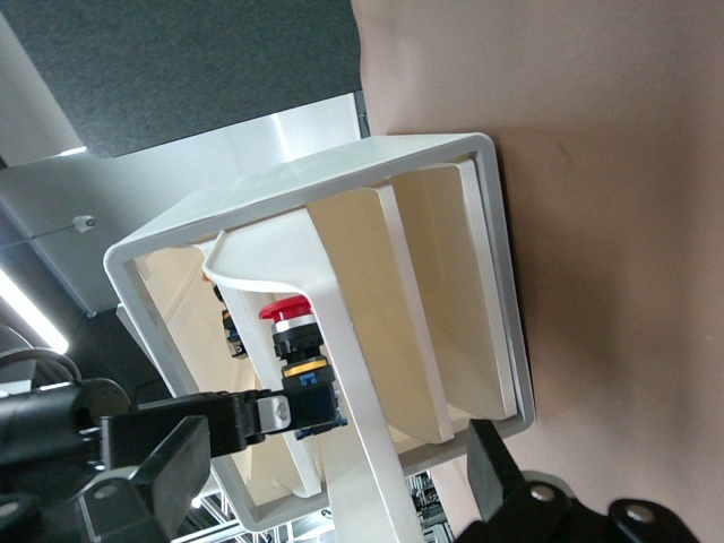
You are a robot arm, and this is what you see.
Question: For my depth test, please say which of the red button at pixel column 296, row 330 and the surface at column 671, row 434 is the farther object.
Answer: the red button at pixel column 296, row 330

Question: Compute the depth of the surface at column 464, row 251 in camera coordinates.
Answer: around 398 mm

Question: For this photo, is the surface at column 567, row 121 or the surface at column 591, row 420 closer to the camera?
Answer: the surface at column 567, row 121

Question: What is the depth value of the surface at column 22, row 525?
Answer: around 94 mm

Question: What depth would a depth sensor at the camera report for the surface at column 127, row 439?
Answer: around 234 mm

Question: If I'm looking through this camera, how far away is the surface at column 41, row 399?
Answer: around 276 mm

